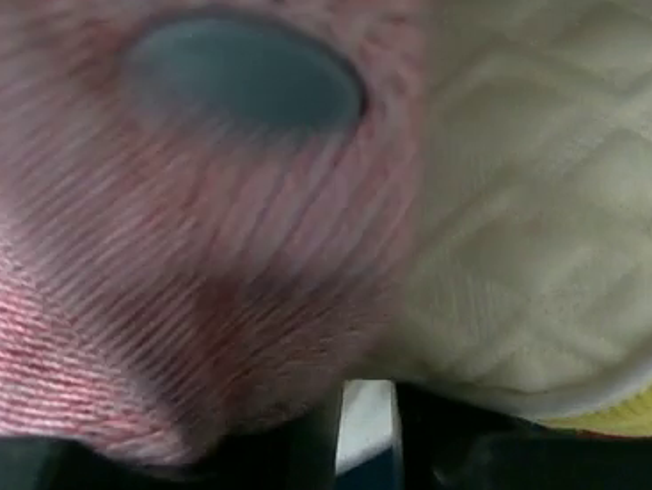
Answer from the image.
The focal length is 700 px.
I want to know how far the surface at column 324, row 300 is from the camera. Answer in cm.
7.2 cm
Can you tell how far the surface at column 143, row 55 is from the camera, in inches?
2.4 in
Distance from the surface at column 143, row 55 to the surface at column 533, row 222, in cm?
4.4 cm
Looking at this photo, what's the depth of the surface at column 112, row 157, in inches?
2.5 in
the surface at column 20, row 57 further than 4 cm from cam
yes
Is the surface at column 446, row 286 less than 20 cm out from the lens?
yes
